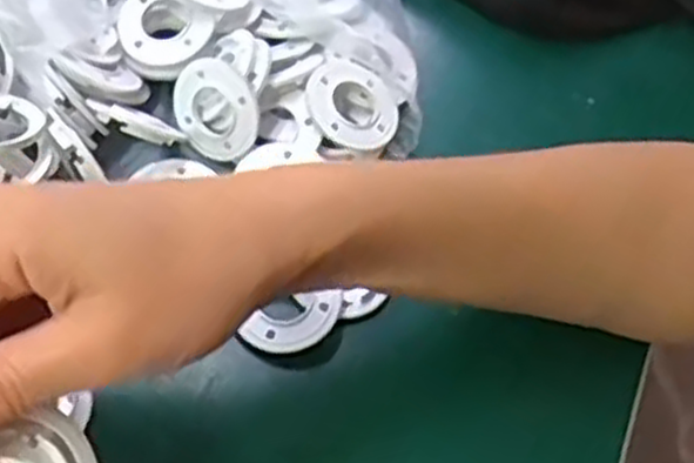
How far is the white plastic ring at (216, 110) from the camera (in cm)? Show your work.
Opposite edges: (216, 58), (216, 162)
Physical size ≈ 4.5 cm
Size in the image = 162 - 58 = 104 px
Focal length ≈ 920 px
Distance from the camera = focal length · physical size / size in the image = 920 · 4.5 / 104 = 39.8 cm
